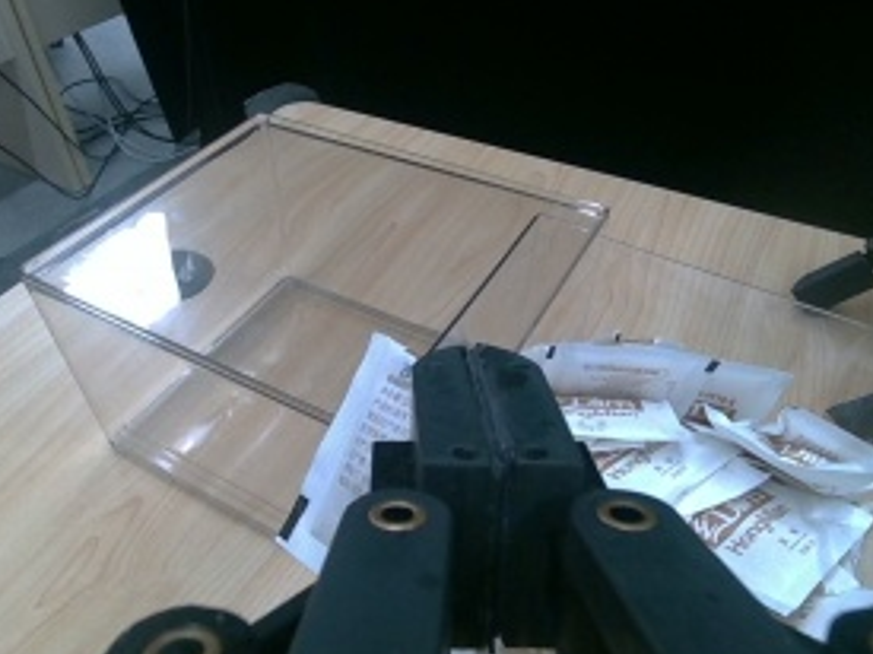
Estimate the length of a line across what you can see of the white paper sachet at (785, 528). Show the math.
True span ≈ 3.5 cm
Edges: (750, 493), (826, 569)
Span in pixels = sqrt((826 - 750)^2 + (569 - 493)^2) = 107 px
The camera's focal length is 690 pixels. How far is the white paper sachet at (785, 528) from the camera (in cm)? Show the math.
Depth = focal length * true span / span in pixels = 690 * 3.5 / 107 = 22.6 cm
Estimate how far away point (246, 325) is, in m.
0.408
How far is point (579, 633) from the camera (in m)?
0.074
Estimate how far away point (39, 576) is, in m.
0.299
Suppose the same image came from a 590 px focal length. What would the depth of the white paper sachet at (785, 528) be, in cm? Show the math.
Depth = focal length * true span / span in pixels = 590 * 3.5 / 107 = 19.3 cm
